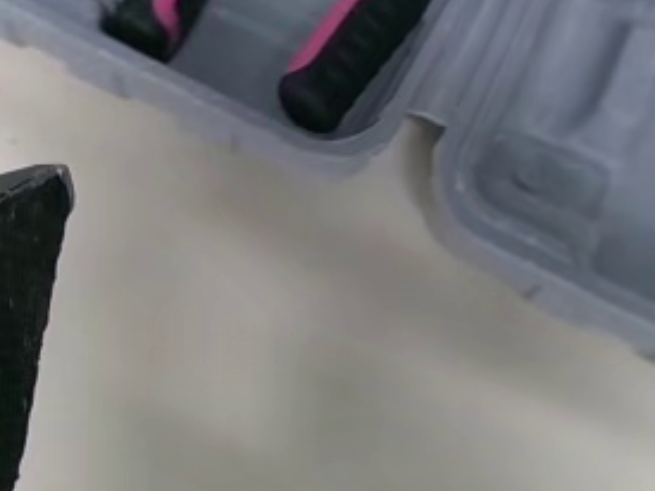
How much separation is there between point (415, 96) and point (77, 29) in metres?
0.066

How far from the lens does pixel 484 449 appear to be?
174 mm

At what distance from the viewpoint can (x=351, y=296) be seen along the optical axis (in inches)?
7.11

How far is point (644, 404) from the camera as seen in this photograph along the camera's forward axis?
0.591ft

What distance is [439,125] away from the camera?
0.588 ft

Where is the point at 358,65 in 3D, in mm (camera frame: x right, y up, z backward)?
(6, 35, -179)

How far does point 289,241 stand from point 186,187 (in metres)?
0.023

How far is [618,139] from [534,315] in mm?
41

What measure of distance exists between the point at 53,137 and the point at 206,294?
4.4 cm

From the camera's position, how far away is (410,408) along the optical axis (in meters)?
0.175

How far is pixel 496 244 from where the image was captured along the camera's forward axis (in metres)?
0.167

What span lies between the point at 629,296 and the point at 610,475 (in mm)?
33

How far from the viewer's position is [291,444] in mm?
170

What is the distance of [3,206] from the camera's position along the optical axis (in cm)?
8.3

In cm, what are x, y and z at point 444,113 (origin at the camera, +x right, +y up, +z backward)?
(2.2, 2.5, -17.9)

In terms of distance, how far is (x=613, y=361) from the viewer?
18.2 centimetres

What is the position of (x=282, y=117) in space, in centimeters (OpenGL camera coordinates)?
(-0.9, 2.5, -18.5)

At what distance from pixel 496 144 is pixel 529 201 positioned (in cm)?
1.5
